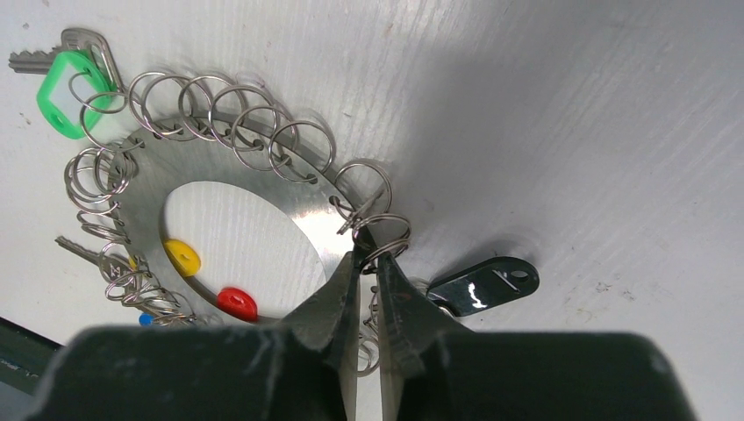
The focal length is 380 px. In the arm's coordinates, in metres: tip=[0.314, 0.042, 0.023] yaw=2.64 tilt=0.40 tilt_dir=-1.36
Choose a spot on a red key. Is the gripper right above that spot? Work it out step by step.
Red key: pixel (236, 303)
Spot straight below the gripper: (374, 248)
Error right in the image ≈ -0.076 m
Error up in the image ≈ -0.053 m
Image right, in the arm's axes = (cos(yaw), sin(yaw)) = (cos(2.64), sin(2.64)) = (-0.877, 0.481)
Image up, in the arm's axes = (-sin(yaw), cos(yaw)) = (-0.481, -0.877)
Move = error right * image right + error up * image up = -0.076 * (-0.877, 0.481) + (-0.053) * (-0.481, -0.877) = (0.092, 0.010) m
New position = tip + move = (0.314, 0.042) + (0.092, 0.010) = (0.406, 0.052) m
Length of the move = sqrt(0.092^2 + 0.010^2) = 0.093 m
Lined up (within 0.02 m)? 0.093 >= 0.02, so no
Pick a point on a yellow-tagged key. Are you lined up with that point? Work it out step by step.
Yellow-tagged key: pixel (182, 254)
Spot straight below the gripper: (374, 248)
Error right in the image ≈ -0.101 m
Error up in the image ≈ -0.024 m
Image right, in the arm's axes = (cos(yaw), sin(yaw)) = (cos(2.64), sin(2.64)) = (-0.877, 0.481)
Image up, in the arm's axes = (-sin(yaw), cos(yaw)) = (-0.481, -0.877)
Move = error right * image right + error up * image up = -0.101 * (-0.877, 0.481) + (-0.024) * (-0.481, -0.877) = (0.100, -0.028) m
New position = tip + move = (0.314, 0.042) + (0.100, -0.028) = (0.414, 0.014) m
Length of the move = sqrt(0.100^2 + (-0.028)^2) = 0.104 m
Lined up (within 0.02 m)? 0.104 >= 0.02, so no
